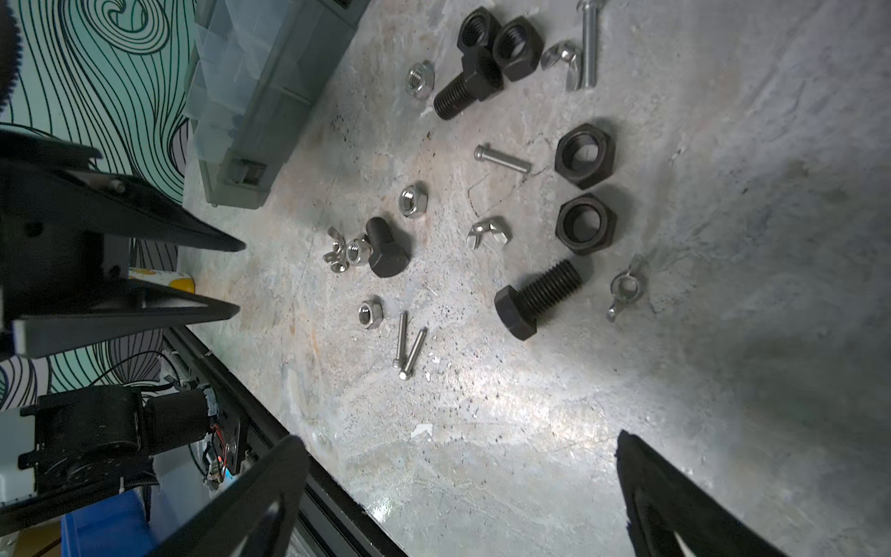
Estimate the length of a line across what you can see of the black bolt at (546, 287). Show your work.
Physical size ≈ 4.1 cm
Edges: (503, 323), (573, 266)
Size in the image = √((573 - 503)² + (323 - 266)²) = 90 px
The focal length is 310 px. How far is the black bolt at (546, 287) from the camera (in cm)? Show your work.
Distance = focal length × physical size / size in the image = 310 × 4.1 / 90 = 14.1 cm
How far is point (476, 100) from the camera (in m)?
0.19
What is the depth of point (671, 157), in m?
0.13
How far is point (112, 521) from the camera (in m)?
0.63
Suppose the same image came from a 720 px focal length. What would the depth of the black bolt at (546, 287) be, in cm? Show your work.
Distance = focal length × physical size / size in the image = 720 × 4.1 / 90 = 32.8 cm
